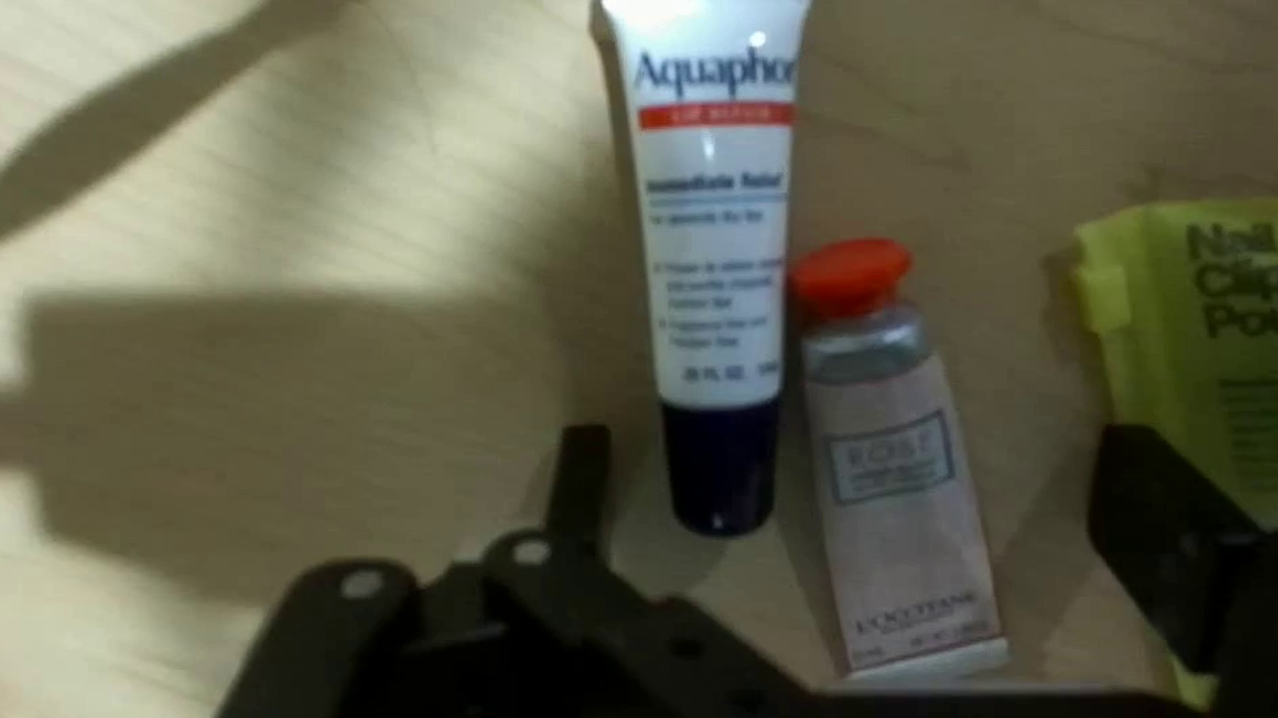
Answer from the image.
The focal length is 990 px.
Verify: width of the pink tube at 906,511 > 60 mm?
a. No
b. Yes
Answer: a
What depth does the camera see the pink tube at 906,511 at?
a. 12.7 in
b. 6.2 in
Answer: b
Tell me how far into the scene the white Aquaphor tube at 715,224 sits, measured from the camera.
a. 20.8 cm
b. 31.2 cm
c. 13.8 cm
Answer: c
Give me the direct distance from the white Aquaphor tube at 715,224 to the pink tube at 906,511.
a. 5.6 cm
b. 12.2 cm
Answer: a
